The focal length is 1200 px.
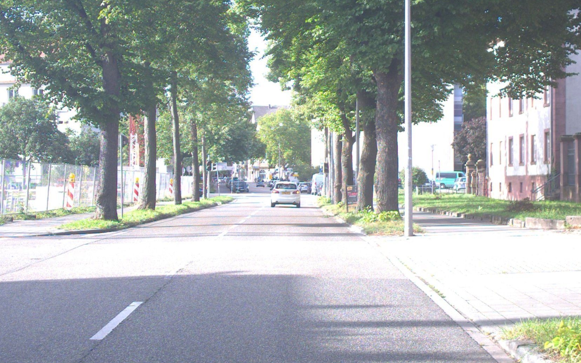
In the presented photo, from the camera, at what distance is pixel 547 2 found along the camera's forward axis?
31.9m

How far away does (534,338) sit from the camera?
998 cm

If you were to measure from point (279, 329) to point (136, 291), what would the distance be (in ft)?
12.3

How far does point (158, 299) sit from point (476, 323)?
3872 mm

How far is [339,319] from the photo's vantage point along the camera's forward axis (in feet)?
39.0

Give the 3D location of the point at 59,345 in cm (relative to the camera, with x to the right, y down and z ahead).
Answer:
(-196, 139, 1020)

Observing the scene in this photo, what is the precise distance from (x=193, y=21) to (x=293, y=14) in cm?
438

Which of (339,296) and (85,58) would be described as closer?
(339,296)

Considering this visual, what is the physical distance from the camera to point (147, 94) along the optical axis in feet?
123

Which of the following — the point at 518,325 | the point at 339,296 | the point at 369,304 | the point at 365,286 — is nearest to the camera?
the point at 518,325

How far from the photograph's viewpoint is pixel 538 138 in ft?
247

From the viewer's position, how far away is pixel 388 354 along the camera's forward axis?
9740 mm

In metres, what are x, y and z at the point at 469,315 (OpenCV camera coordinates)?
(1.83, 1.35, 12.25)

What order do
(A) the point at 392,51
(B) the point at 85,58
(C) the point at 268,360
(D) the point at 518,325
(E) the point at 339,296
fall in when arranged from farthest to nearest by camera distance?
(B) the point at 85,58, (A) the point at 392,51, (E) the point at 339,296, (D) the point at 518,325, (C) the point at 268,360

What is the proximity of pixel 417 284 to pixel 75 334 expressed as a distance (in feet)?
18.3

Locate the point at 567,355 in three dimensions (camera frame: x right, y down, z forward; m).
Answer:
(1.96, 1.22, 8.50)

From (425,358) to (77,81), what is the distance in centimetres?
2830

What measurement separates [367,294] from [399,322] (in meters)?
2.54

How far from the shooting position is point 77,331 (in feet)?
36.2

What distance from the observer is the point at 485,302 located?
13230 millimetres

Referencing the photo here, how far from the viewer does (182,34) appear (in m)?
46.6

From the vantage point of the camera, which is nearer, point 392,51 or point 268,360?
point 268,360
